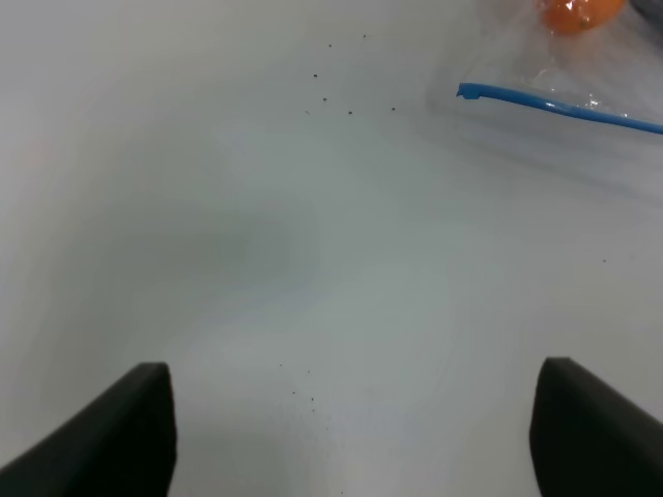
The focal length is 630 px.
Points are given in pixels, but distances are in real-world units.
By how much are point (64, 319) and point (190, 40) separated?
254 millimetres

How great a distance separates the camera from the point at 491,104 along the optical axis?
1.658 feet

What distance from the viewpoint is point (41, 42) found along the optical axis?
504 millimetres

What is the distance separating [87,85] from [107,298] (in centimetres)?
18.6

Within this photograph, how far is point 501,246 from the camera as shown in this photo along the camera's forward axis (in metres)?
0.44

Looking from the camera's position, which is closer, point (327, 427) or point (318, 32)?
point (327, 427)

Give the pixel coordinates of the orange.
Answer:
[580, 11]

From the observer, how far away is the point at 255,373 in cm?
37.9

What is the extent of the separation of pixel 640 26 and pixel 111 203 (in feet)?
1.55

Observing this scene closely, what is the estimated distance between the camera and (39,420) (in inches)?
14.06

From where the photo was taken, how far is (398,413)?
1.224 ft

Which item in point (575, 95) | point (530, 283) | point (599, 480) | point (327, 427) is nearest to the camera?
point (599, 480)

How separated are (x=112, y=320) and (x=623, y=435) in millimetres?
349

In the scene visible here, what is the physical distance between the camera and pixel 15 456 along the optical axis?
34.7cm

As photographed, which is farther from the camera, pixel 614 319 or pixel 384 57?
pixel 384 57

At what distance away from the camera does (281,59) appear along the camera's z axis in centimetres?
51.4

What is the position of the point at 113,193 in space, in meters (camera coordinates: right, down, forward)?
(-0.155, -0.041, 0.437)

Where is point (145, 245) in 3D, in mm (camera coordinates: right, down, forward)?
(-127, -4, 418)
